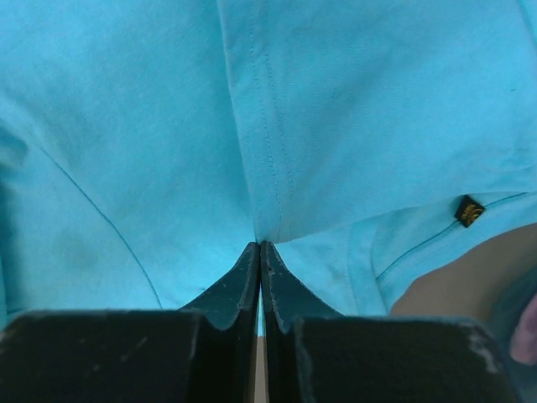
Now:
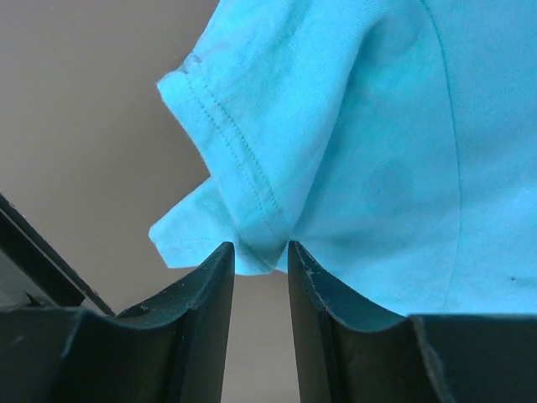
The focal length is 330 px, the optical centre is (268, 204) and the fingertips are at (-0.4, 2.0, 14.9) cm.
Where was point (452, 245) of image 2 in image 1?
[136, 268]
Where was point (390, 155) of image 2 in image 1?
[59, 227]
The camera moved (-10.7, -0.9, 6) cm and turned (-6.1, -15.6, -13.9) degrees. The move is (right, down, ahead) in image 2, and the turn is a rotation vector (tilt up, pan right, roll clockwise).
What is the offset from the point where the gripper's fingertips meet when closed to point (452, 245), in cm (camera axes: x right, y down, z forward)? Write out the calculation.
Match in image 1: (136, 268)
Lens distortion: small
Corrected for the turn = (136, 268) rotated by (6.1, 15.6, 13.9) degrees = (226, 209)
Parallax in x = 226 - 452 = -226 px
Pixels from centre = 226 - 268 = -42 px
Depth = (focal length · move right - pixels from centre · move ahead) / parallax = (330 · (-10.7) - (-42) · 6) / (-226) = (-3531 - (-252)) / (-226) = -3279 / (-226) = 14.5 cm
Right of the camera = (x - centre x) · depth / focal length = (452 - 268) · 14.5 / 330 = 8.1 cm
Down from the camera = (y - centre y) · depth / focal length = (245 - 204) · 14.5 / 330 = 1.8 cm
Offset = (right, down, depth) - fingertips = (8.1, 1.8, 14.5) - (-0.4, 2.0, 14.9) = (8.5, -0.2, -0.4) cm
Between the fingers? no
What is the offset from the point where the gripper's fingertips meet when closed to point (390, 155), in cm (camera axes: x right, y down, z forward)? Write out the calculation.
Match in image 1: (59, 227)
Lens distortion: small
Corrected for the turn = (59, 227) rotated by (6.1, 15.6, 13.9) degrees = (172, 156)
Parallax in x = 172 - 390 = -218 px
Pixels from centre = 172 - 268 = -96 px
Depth = (focal length · move right - pixels from centre · move ahead) / parallax = (330 · (-10.7) - (-96) · 6) / (-218) = (-3531 - (-576)) / (-218) = -2955 / (-218) = 13.6 cm
Right of the camera = (x - centre x) · depth / focal length = (390 - 268) · 13.6 / 330 = 5.0 cm
Down from the camera = (y - centre y) · depth / focal length = (155 - 204) · 13.6 / 330 = -2.0 cm
Offset = (right, down, depth) - fingertips = (5.0, -2.0, 13.6) - (-0.4, 2.0, 14.9) = (5.4, -4.0, -1.3) cm
Between the fingers? no
